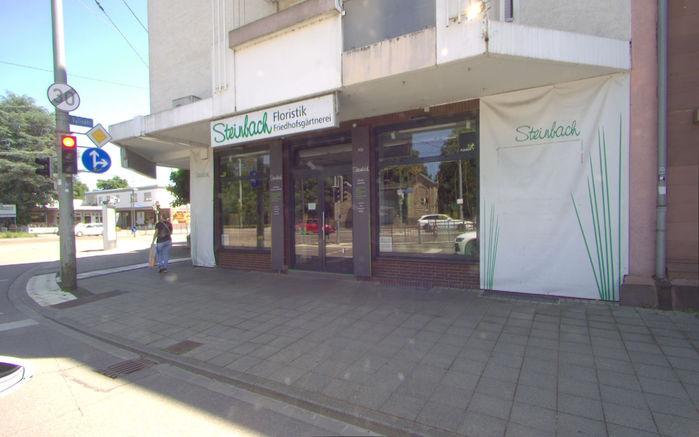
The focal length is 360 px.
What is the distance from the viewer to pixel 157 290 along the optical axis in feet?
24.8

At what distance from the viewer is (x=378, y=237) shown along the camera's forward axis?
24.2ft

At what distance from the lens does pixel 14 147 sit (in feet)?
150

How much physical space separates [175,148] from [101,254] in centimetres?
870

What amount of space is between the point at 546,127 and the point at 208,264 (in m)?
8.65

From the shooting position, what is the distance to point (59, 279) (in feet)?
30.7

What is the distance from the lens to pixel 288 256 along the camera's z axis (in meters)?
8.59

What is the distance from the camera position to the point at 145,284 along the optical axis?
8.15 m

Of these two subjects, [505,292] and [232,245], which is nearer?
[505,292]

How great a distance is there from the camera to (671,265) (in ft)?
16.4

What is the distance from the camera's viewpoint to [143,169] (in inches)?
438

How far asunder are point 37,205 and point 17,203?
2.62 m

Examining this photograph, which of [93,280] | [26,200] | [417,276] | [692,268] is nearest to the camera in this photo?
[692,268]

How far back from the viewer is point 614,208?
17.5 feet

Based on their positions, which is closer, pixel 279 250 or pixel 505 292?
pixel 505 292

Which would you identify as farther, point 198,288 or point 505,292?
point 198,288

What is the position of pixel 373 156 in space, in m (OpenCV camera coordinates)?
(0.48, -1.37, 7.33)

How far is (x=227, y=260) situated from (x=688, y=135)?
9551mm

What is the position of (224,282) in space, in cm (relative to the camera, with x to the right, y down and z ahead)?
(-278, 121, 791)

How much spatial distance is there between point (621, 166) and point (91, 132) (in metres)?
10.5

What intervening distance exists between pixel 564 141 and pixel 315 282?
17.0 feet

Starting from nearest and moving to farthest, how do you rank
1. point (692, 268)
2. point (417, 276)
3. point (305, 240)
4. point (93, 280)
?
1. point (692, 268)
2. point (417, 276)
3. point (305, 240)
4. point (93, 280)

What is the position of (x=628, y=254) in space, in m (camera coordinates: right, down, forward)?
(4.08, 0.41, 5.24)
